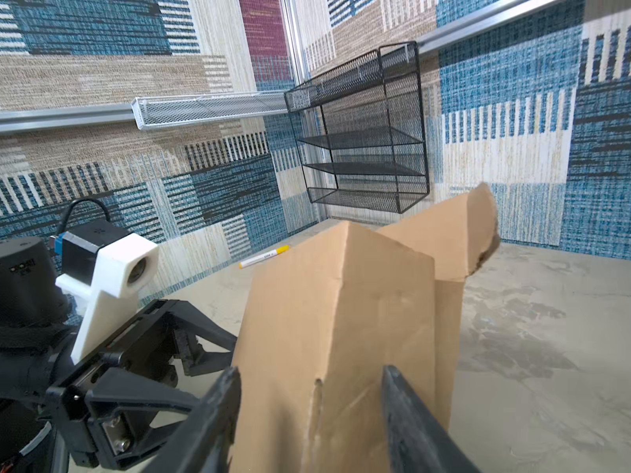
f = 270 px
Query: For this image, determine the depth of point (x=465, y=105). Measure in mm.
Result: 552 mm
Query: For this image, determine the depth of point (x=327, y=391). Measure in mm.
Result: 89 mm
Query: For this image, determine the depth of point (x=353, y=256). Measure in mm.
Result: 105 mm
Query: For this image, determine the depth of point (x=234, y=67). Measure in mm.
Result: 723 mm
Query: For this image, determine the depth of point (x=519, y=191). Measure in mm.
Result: 528 mm
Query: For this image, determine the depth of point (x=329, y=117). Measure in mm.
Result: 801 mm
